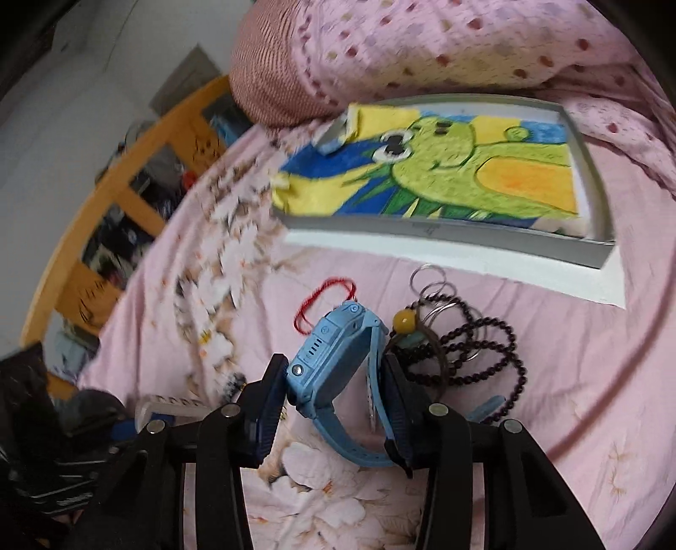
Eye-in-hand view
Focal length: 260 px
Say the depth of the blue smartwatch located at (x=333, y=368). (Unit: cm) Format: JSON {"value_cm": 10.2}
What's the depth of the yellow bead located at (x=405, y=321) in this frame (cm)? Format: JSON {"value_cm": 17.4}
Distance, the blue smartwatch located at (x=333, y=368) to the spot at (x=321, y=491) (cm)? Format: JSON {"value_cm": 11.9}
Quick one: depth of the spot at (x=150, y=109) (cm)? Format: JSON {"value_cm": 130.1}
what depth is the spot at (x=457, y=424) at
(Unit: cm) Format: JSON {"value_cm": 6.4}
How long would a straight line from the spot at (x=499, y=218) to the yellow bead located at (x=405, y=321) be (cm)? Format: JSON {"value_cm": 10.4}
